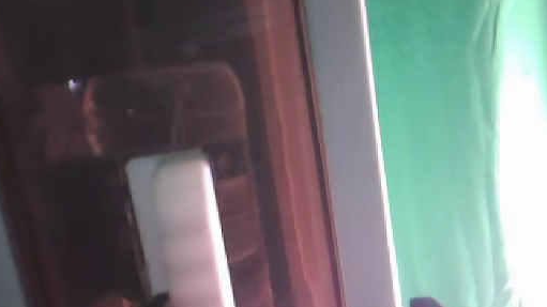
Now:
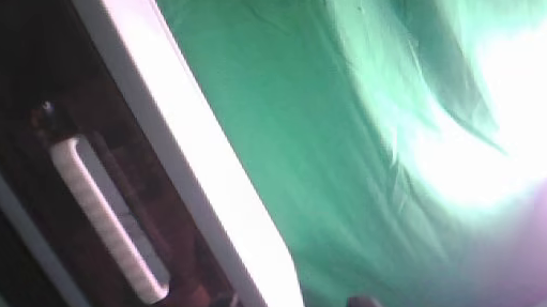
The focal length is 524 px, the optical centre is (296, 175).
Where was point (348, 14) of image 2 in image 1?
[513, 77]
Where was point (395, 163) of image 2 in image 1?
[510, 286]
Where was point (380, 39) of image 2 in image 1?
[540, 120]
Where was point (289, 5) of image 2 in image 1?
[446, 44]
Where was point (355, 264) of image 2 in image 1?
out of view
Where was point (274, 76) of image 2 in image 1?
[395, 130]
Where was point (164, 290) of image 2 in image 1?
out of view
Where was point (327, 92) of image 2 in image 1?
[455, 171]
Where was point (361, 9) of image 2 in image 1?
[529, 75]
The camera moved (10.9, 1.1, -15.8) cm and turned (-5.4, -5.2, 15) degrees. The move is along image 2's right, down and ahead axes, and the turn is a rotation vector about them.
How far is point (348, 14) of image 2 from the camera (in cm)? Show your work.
Same point in image 1: (513, 77)
Lens distortion: small
Corrected for the turn = (513, 77) rotated by (5.4, 5.2, -15) degrees = (535, -44)
Disparity in x = 535 - 348 = 187 px
Pixels from centre = 535 - 296 = 239 px
Depth = (focal length * move right - pixels from centre * move ahead) / disparity = (524 * 10.9 - 239 * (-15.8)) / 187 = (5711.6 - (-3776.2)) / 187 = 9487.8 / 187 = 50.7 cm
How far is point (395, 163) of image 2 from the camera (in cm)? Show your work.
Same point in image 1: (510, 286)
Lens distortion: small
Corrected for the turn = (510, 286) rotated by (5.4, 5.2, -15) degrees = (581, 172)
Disparity in x = 581 - 395 = 186 px
Pixels from centre = 581 - 296 = 285 px
Depth = (focal length * move right - pixels from centre * move ahead) / disparity = (524 * 10.9 - 285 * (-15.8)) / 186 = (5711.6 - (-4503)) / 186 = 10214.6 / 186 = 54.9 cm
